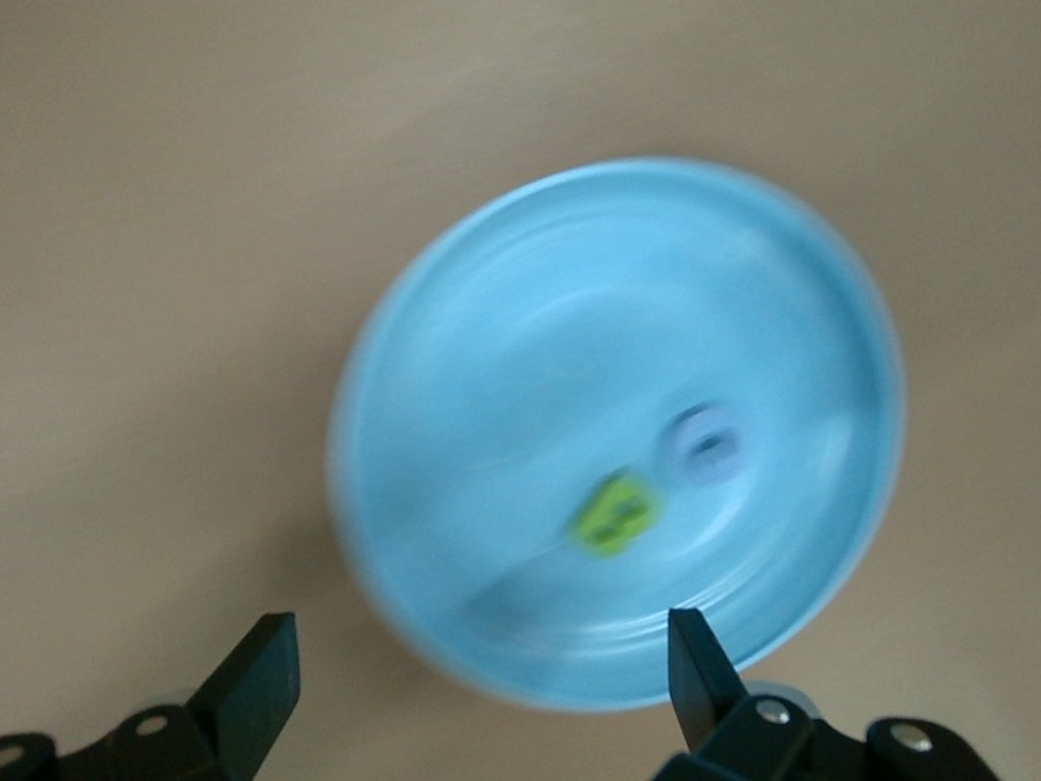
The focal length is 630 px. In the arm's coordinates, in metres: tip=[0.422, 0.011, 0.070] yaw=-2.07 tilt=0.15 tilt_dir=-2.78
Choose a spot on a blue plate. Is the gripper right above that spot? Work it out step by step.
Blue plate: pixel (537, 324)
Where the gripper would land: (470, 513)
Offset right in the image ≈ 0.025 m
Offset up in the image ≈ 0.068 m
Image right, in the arm's axes = (cos(yaw), sin(yaw)) = (cos(-2.07), sin(-2.07)) = (-0.479, -0.878)
Image up, in the arm's axes = (-sin(yaw), cos(yaw)) = (0.878, -0.479)
Move = offset right · image right + offset up · image up = 0.025 · (-0.479, -0.878) + 0.068 · (0.878, -0.479) = (0.048, -0.055) m
Goal = tip + move = (0.422, 0.011) + (0.048, -0.055) = (0.470, -0.044) m
Length of the move = √(0.048² + (-0.055)²) = 0.073 m
Lined up (within 0.02 m)? 0.073 ≥ 0.02, so no
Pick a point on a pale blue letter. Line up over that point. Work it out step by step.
Pale blue letter: pixel (709, 449)
Where the gripper would land: (470, 513)
Offset right in the image ≈ 0.092 m
Offset up in the image ≈ 0.019 m
Image right, in the arm's axes = (cos(yaw), sin(yaw)) = (cos(-2.07), sin(-2.07)) = (-0.479, -0.878)
Image up, in the arm's axes = (-sin(yaw), cos(yaw)) = (0.878, -0.479)
Move = offset right · image right + offset up · image up = 0.092 · (-0.479, -0.878) + 0.019 · (0.878, -0.479) = (-0.027, -0.090) m
Goal = tip + move = (0.422, 0.011) + (-0.027, -0.090) = (0.395, -0.079) m
Length of the move = √((-0.027)² + (-0.090)²) = 0.094 m
Lined up before the move (within 0.02 m)? 0.094 ≥ 0.02, so no
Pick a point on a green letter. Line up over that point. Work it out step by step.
Green letter: pixel (615, 514)
Where the gripper would land: (470, 513)
Offset right in the image ≈ 0.054 m
Offset up in the image ≈ -0.003 m
Image right, in the arm's axes = (cos(yaw), sin(yaw)) = (cos(-2.07), sin(-2.07)) = (-0.479, -0.878)
Image up, in the arm's axes = (-sin(yaw), cos(yaw)) = (0.878, -0.479)
Move = offset right · image right + offset up · image up = 0.054 · (-0.479, -0.878) + (-0.003) · (0.878, -0.479) = (-0.029, -0.046) m
Goal = tip + move = (0.422, 0.011) + (-0.029, -0.046) = (0.393, -0.035) m
Length of the move = √((-0.029)² + (-0.046)²) = 0.054 m
Lined up before the move (within 0.02 m)? 0.054 ≥ 0.02, so no
